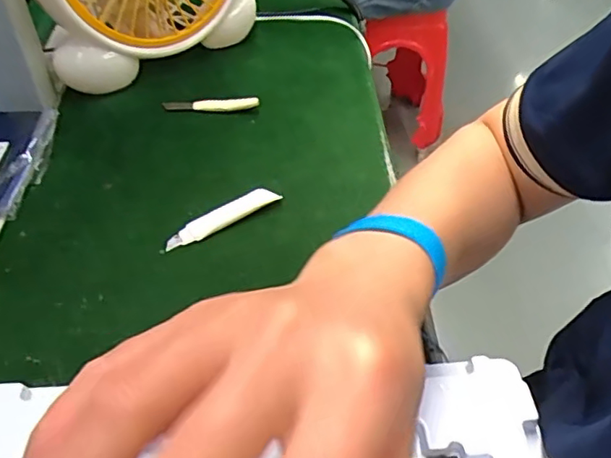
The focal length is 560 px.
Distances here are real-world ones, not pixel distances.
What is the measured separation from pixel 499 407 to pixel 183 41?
0.444 meters

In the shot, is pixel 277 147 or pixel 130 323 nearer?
pixel 130 323

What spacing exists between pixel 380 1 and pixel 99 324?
3.736 feet

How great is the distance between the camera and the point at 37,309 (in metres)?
0.365

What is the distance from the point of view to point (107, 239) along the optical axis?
0.405 m

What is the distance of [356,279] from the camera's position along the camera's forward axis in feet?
0.711

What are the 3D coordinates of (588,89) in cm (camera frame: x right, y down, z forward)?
(14.4, -7.1, 27.7)

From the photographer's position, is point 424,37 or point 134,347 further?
point 424,37

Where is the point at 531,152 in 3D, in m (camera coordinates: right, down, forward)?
(0.136, -0.046, 0.328)

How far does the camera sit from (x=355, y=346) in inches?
5.85

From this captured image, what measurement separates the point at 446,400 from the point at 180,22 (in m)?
0.503

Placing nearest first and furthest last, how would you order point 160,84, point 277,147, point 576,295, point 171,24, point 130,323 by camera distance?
1. point 130,323
2. point 576,295
3. point 277,147
4. point 160,84
5. point 171,24

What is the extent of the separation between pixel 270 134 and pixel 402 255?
287 millimetres

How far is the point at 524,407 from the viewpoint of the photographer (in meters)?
0.275

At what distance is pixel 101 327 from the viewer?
0.358 metres

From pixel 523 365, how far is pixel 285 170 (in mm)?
250

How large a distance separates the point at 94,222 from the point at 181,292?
0.092m

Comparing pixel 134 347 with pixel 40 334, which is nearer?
pixel 134 347

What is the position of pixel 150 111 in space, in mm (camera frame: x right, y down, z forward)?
(-141, -107, 516)

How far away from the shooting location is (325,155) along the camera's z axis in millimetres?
482

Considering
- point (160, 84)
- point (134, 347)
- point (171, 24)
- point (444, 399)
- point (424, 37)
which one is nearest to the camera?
point (134, 347)

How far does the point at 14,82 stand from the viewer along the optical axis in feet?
1.549

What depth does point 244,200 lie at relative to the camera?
428mm
